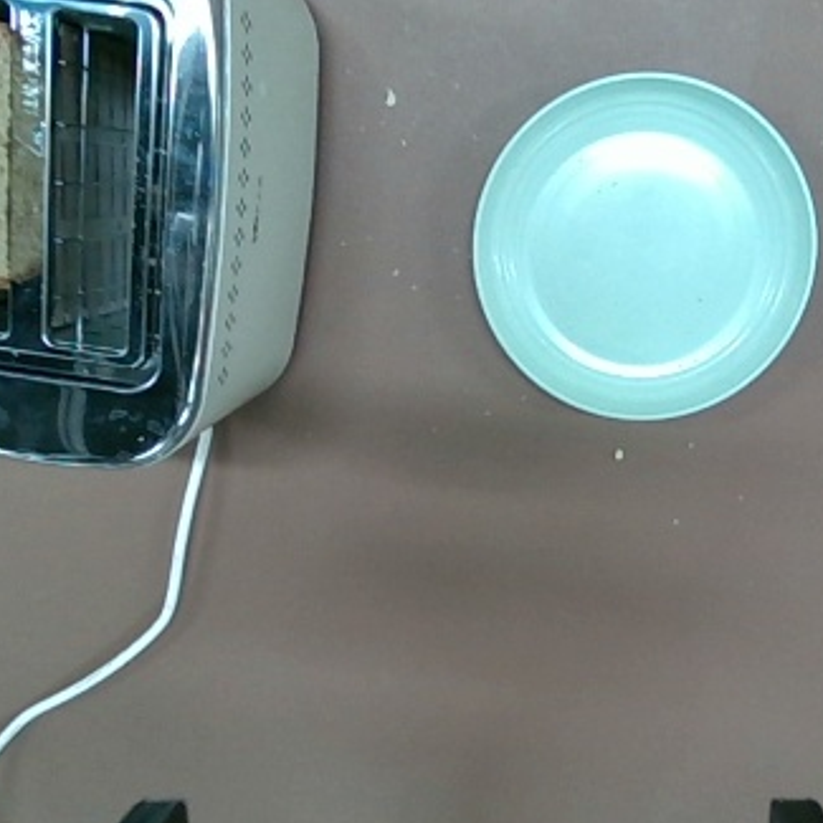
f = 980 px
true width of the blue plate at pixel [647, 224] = 19.9 cm
